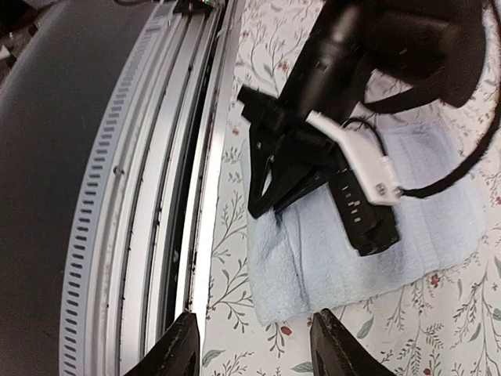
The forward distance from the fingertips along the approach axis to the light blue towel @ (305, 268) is 12.4cm.
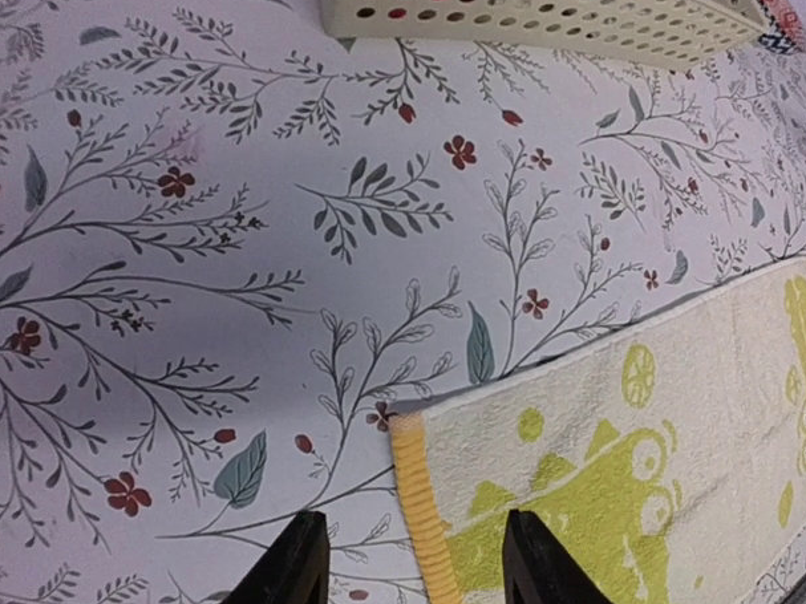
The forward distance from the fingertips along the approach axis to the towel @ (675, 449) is 10.3cm.
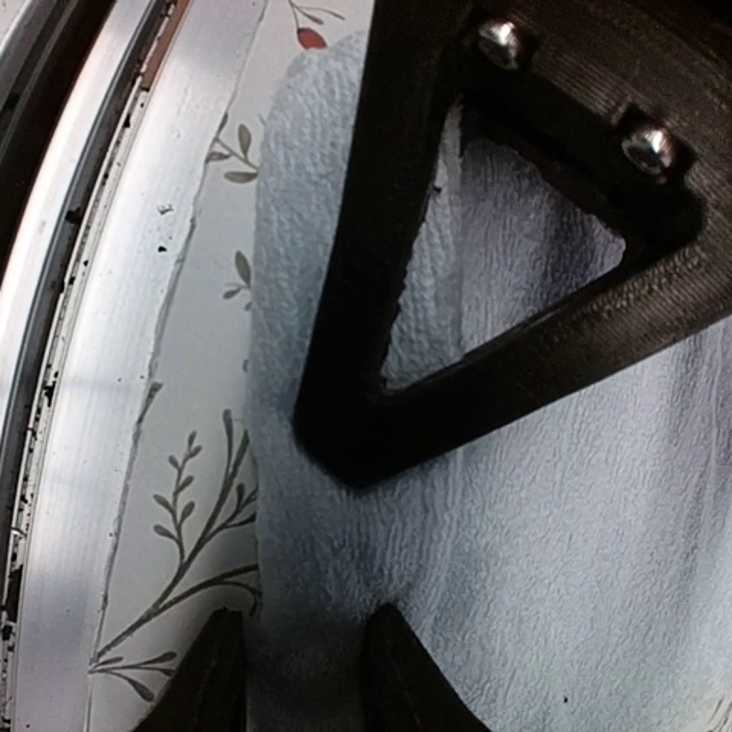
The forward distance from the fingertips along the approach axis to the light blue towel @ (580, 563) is 1.2cm.
